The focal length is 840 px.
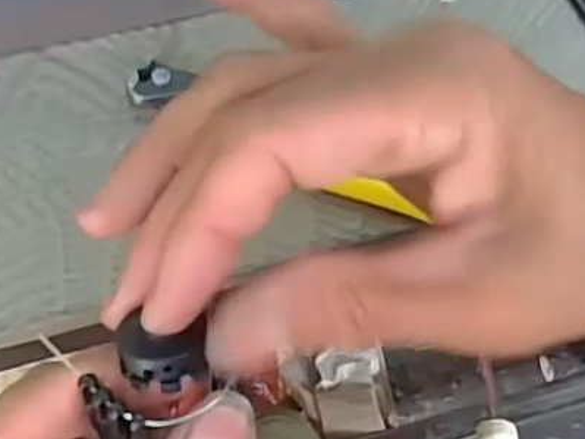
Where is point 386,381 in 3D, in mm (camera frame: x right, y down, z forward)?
(131, 227, 1211)

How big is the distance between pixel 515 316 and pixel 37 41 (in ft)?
1.11

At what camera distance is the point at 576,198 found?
0.526 ft

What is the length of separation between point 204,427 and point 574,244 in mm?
82

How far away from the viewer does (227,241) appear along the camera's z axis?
158mm

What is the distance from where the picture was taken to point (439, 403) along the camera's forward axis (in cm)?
121.4

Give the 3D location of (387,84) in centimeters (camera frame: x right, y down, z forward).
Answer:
(1.7, -2.5, 15.3)

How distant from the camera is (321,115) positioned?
0.15 metres

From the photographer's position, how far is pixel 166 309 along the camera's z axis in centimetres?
15.8

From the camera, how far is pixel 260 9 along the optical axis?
0.20 metres

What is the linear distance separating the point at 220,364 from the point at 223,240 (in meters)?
0.02

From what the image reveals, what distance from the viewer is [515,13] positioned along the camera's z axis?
0.48 metres

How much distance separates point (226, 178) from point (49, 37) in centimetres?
31.1

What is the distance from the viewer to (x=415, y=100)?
0.496 ft

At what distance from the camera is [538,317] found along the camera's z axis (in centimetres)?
16.0

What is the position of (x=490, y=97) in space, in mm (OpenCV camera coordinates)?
(35, -22, 152)
